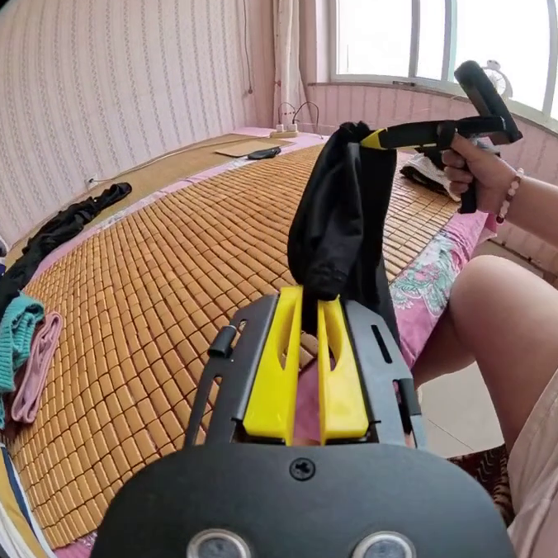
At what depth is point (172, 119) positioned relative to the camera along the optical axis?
1.558 metres

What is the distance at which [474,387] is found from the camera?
65.9cm

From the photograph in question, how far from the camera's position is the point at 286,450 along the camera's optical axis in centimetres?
4.8

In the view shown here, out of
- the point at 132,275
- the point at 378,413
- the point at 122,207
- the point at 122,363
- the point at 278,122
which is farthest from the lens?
the point at 278,122

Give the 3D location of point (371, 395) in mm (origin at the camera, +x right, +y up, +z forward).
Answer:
(28, -37, 64)

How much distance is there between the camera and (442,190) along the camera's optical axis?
2.057 ft

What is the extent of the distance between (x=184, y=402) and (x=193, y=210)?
23.64 inches

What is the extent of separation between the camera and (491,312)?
262 millimetres

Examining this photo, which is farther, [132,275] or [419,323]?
[132,275]

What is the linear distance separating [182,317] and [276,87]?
236.3cm

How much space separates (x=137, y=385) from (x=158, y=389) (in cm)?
4.1

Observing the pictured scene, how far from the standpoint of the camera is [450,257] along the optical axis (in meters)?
0.432

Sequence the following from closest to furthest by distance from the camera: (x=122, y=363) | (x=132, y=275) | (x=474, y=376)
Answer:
(x=122, y=363), (x=132, y=275), (x=474, y=376)

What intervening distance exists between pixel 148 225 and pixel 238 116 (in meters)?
1.770

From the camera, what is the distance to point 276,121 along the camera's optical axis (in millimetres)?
2023

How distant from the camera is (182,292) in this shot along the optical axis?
0.446 meters

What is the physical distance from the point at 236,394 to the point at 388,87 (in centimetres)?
205.0

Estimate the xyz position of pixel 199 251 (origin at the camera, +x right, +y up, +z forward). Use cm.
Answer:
(-19.3, 6.7, 54.7)

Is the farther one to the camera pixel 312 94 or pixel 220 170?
pixel 312 94

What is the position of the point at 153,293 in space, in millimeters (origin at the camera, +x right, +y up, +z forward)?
(-267, -28, 457)

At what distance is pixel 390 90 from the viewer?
125.8 centimetres

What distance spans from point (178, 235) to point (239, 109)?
189.8 centimetres
